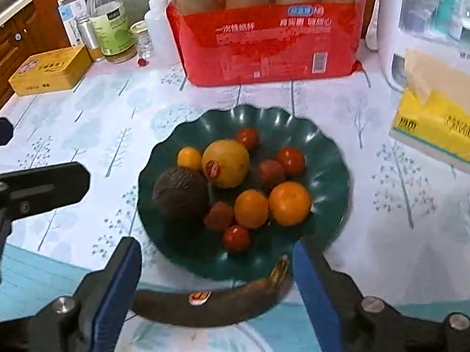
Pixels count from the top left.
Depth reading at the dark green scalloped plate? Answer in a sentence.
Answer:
The camera depth at the dark green scalloped plate is 32.3 cm.
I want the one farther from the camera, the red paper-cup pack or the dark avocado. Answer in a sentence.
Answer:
Depth comparison of the red paper-cup pack and the dark avocado: the farther is the red paper-cup pack.
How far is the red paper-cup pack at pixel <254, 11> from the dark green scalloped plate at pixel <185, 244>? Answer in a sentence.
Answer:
Between the red paper-cup pack at pixel <254, 11> and the dark green scalloped plate at pixel <185, 244>, the distance is 30.2 cm.
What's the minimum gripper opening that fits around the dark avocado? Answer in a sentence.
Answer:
The dark avocado has a width of 5.6 cm.
